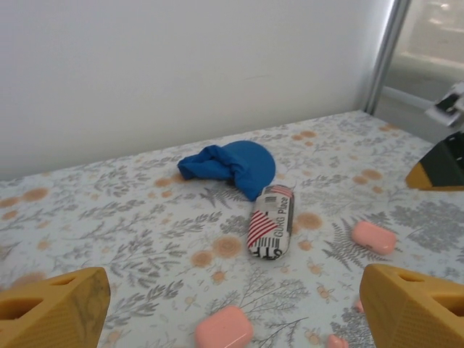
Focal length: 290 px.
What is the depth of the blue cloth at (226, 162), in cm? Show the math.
True size ≈ 15.3 cm
Edges: (198, 153), (273, 178)
Apparent size = √((273 - 198)² + (178 - 153)²) = 79 px
Depth = focal length · true size / apparent size = 290 · 15.3 / 79 = 56.2 cm
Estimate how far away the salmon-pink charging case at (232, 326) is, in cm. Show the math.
True size ≈ 5.8 cm
Edges: (197, 326), (251, 326)
Apparent size = 251 - 197 = 54 px
Depth = focal length · true size / apparent size = 290 · 5.8 / 54 = 31.1 cm
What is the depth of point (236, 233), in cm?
44.3
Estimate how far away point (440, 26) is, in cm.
72.6
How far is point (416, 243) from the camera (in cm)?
43.3
